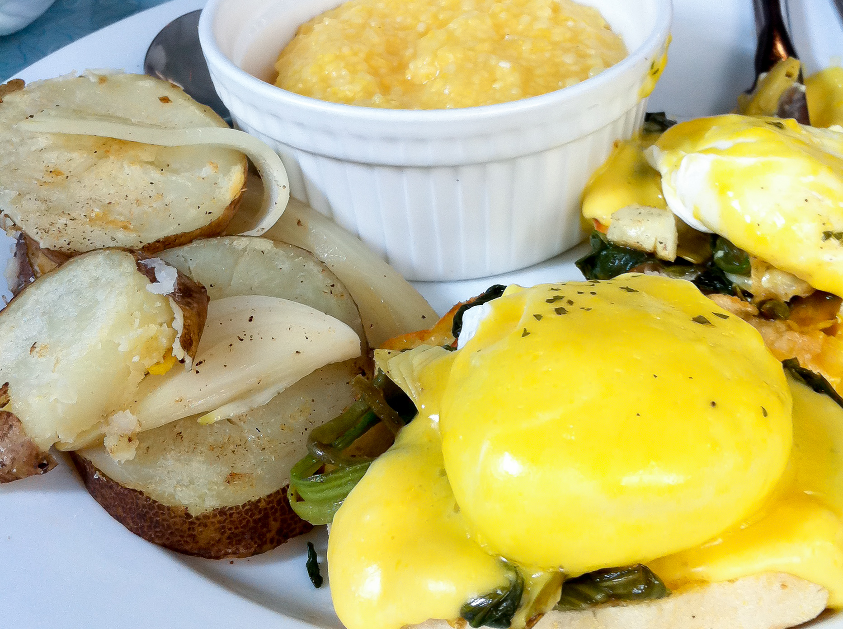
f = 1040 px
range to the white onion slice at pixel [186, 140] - 21.8 centimeters.
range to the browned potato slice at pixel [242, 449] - 18.3 centimeters.
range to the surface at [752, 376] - 15.9 centimeters.
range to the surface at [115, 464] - 17.9 centimeters.
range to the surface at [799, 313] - 20.7 centimeters.
